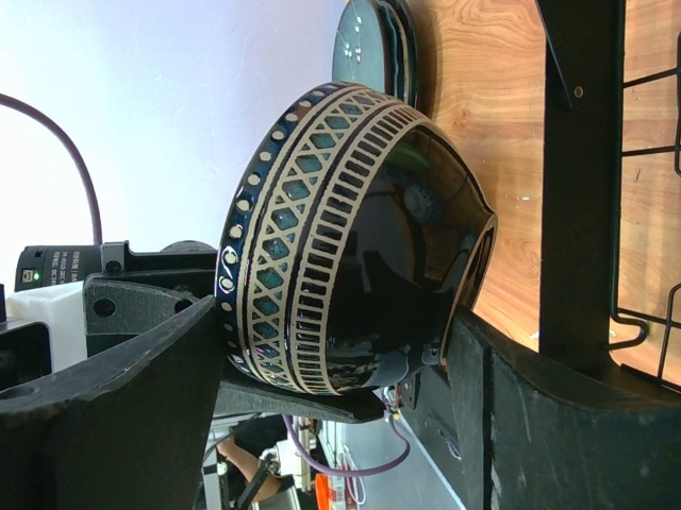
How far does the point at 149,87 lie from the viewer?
780mm

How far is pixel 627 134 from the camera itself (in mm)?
271

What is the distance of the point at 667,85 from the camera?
0.798 ft

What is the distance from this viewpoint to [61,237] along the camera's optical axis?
2.660 feet

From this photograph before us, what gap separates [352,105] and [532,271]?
0.29m

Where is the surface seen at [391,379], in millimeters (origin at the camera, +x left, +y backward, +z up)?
(-15, -136, -37)

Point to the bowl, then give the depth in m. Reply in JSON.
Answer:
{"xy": [354, 234], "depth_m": 0.116}

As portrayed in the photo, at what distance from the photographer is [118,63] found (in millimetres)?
760

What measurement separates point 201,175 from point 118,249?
672 millimetres

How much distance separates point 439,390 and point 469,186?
456mm

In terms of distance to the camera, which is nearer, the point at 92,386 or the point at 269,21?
the point at 92,386

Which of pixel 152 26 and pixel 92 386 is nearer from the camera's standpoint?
pixel 92 386

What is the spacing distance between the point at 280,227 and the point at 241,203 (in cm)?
1.4

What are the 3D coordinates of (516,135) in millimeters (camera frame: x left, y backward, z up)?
(-146, -372, 99)

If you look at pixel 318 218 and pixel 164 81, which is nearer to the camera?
pixel 318 218

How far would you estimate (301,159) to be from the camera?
11.7 cm

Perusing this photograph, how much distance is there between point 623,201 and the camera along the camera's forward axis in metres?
0.28

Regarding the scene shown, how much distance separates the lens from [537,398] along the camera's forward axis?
0.234ft
